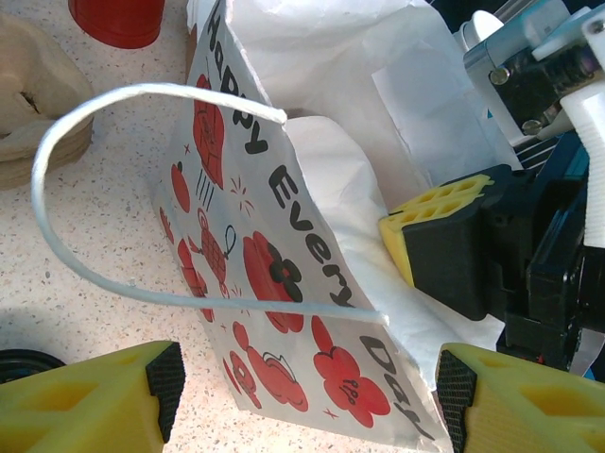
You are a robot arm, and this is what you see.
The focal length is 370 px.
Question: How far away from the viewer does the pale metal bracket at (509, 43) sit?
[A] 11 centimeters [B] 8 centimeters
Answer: A

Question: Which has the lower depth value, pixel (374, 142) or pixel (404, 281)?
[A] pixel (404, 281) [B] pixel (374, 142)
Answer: A

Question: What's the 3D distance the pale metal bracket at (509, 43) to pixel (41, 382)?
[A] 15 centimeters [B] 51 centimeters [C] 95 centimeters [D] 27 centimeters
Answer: A

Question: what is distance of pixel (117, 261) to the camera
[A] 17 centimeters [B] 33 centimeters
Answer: B

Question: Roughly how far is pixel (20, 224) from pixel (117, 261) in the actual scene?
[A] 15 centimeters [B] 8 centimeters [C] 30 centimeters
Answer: B

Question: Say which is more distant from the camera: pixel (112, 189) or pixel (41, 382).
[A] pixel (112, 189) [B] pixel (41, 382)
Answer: A

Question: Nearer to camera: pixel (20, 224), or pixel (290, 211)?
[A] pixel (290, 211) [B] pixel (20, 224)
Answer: A

